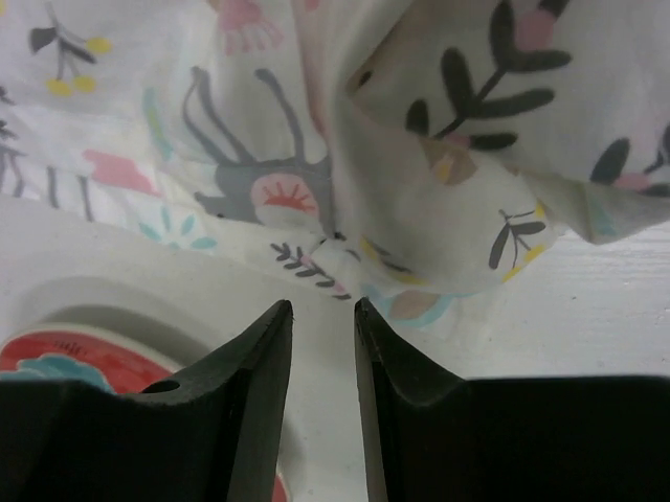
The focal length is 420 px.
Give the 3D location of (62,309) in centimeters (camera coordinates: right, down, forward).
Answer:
(-17.2, 3.4, 25.6)

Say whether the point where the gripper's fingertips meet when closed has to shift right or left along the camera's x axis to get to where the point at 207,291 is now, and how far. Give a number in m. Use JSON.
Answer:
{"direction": "left", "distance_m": 0.061}

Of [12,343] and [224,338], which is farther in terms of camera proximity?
[12,343]

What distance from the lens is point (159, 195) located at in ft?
0.617

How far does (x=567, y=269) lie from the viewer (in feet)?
0.506

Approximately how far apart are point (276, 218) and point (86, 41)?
0.099 m

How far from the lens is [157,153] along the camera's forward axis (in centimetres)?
17.6

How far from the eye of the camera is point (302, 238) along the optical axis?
17.9cm

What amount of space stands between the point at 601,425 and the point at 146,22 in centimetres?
17.6

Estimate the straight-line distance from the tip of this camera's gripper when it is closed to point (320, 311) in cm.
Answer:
4.9

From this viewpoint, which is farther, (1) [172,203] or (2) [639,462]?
(1) [172,203]

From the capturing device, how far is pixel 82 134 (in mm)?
181

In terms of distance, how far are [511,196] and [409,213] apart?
27 millimetres

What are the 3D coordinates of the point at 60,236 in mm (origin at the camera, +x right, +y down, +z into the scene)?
(-149, -9, 221)

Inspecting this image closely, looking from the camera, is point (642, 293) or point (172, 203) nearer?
point (642, 293)

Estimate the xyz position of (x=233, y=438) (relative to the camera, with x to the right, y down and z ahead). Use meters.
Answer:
(-0.017, 0.030, 0.066)

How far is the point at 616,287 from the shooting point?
15.3 cm

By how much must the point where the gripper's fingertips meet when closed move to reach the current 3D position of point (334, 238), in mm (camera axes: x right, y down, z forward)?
(4, -26, 25)

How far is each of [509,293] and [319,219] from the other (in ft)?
0.270

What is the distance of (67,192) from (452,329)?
0.196m

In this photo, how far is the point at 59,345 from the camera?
24.2 centimetres

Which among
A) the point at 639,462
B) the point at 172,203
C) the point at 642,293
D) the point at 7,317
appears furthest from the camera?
the point at 7,317

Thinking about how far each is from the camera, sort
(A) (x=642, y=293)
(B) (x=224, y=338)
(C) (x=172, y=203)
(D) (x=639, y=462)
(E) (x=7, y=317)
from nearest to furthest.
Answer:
(D) (x=639, y=462) < (A) (x=642, y=293) < (C) (x=172, y=203) < (B) (x=224, y=338) < (E) (x=7, y=317)

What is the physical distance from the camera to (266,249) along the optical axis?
18.7 cm

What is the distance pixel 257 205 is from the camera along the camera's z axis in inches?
6.92

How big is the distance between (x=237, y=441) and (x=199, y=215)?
137 millimetres

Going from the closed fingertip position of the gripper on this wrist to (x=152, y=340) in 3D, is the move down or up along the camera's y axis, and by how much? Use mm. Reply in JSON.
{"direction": "down", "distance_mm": 33}
